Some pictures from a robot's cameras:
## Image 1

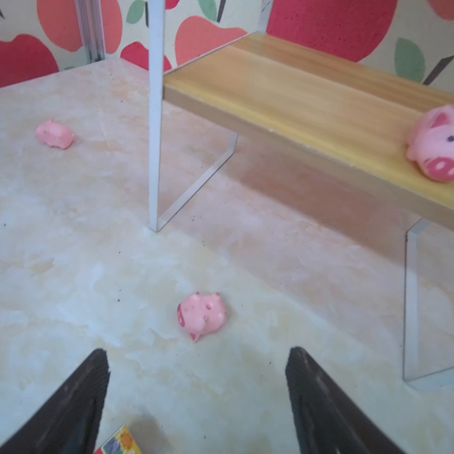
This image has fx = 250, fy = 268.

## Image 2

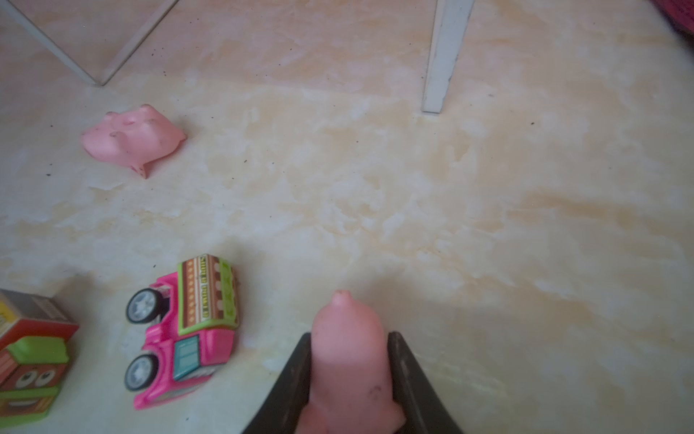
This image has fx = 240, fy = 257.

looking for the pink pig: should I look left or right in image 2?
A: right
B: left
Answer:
B: left
